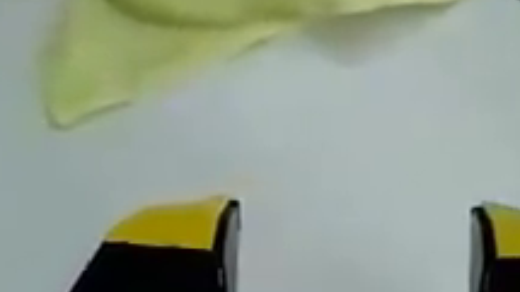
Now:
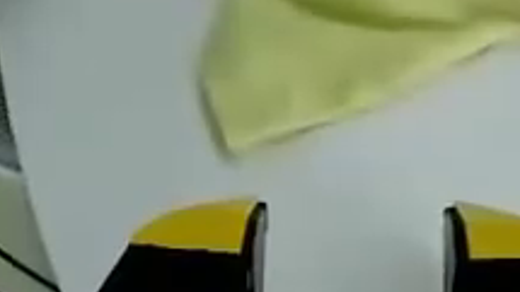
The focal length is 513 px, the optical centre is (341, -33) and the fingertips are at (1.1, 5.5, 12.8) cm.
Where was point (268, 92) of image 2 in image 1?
[86, 79]
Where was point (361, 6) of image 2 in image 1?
[161, 10]
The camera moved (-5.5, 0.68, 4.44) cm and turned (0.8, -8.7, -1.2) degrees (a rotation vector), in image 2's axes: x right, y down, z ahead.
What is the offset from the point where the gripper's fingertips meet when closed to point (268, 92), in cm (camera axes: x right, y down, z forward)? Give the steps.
In image 1: (86, 79)
Lens distortion: too large to triangulate
Estimated depth ≈ 16.6 cm
Right of the camera ≈ -2.4 cm
Down from the camera ≈ 4.2 cm
Offset = (right, down, depth) - fingertips = (-2.4, 4.2, 16.6) - (1.1, 5.5, 12.8) = (-3.5, -1.3, 3.8) cm
If I closed now, would that point be between the fingertips? no
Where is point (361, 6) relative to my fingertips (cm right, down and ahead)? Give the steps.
In image 1: (161, 10)
Lens distortion: too large to triangulate
Estimated depth ≈ 18.6 cm
Right of the camera = (x - centre x) * depth / focal length = (361 - 341) * 18.6 / 513 = 0.7 cm
Down from the camera = (y - centre y) * depth / focal length = (6 - (-33)) * 18.6 / 513 = 1.4 cm
Offset = (right, down, depth) - fingertips = (0.7, 1.4, 18.6) - (1.1, 5.5, 12.8) = (-0.4, -4.1, 5.8) cm
If I closed now, would that point be between the fingertips? no
